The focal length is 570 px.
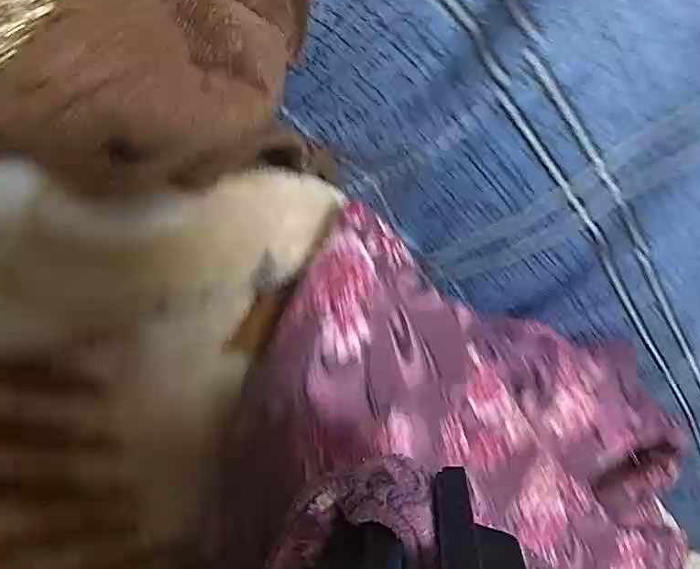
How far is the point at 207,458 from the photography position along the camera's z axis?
5.73 inches

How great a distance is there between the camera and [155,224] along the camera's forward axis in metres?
0.134

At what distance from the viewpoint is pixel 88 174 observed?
4.72 inches

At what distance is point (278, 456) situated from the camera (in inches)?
5.77

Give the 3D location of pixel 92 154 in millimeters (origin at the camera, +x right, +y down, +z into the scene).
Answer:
(-60, -31, 119)

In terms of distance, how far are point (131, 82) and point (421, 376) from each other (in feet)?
0.410

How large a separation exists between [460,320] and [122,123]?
133mm

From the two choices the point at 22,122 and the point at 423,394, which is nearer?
the point at 22,122

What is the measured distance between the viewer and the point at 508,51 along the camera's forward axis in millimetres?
189

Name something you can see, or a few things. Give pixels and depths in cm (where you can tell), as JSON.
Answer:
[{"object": "pink floral-print cloth garment", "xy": [447, 399], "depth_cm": 18.6}, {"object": "blue plaid pillow", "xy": [676, 60]}]

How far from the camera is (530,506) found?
0.206 m

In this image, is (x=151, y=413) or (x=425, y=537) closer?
(x=425, y=537)

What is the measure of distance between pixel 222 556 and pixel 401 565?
76mm

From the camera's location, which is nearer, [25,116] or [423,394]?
[25,116]

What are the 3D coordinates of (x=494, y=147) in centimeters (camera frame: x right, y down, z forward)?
(5.7, -5.6, 21.8)

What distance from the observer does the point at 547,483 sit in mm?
214

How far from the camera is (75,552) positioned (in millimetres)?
118

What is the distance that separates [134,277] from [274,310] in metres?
0.044
